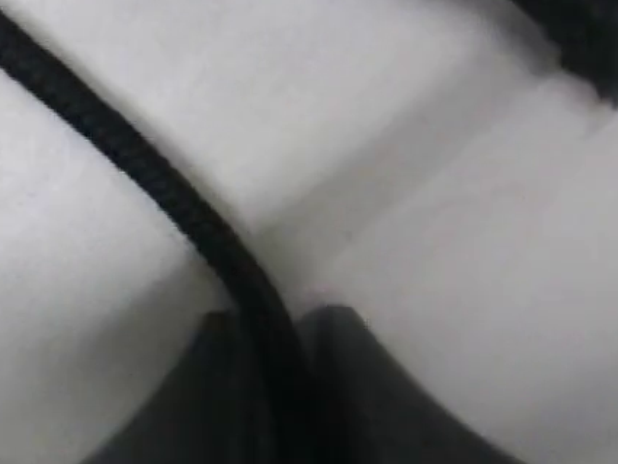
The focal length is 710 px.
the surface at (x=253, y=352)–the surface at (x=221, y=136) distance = 3.5 centimetres
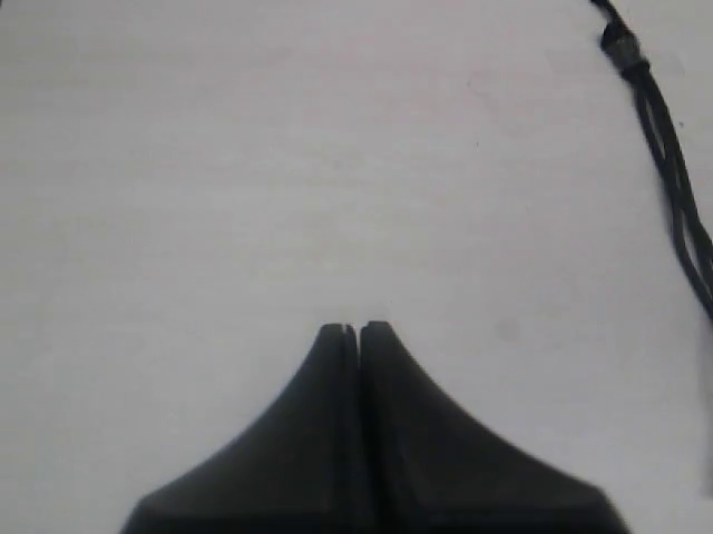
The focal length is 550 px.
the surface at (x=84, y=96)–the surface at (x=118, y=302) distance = 19.1 centimetres
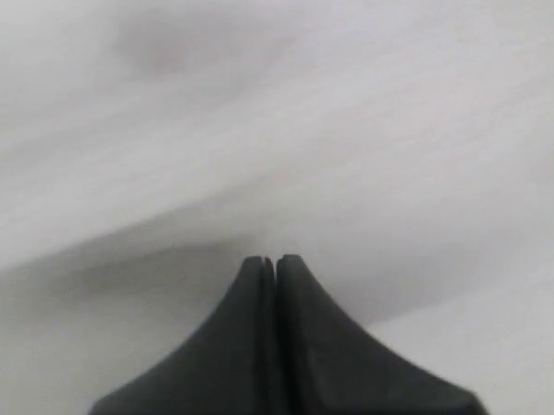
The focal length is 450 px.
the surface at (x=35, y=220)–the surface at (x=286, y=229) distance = 7.7 centimetres
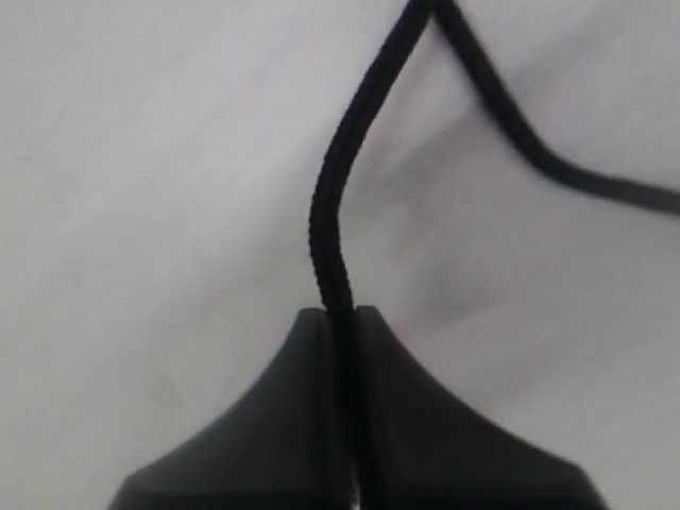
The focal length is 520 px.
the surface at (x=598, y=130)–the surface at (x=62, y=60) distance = 17.2 centimetres
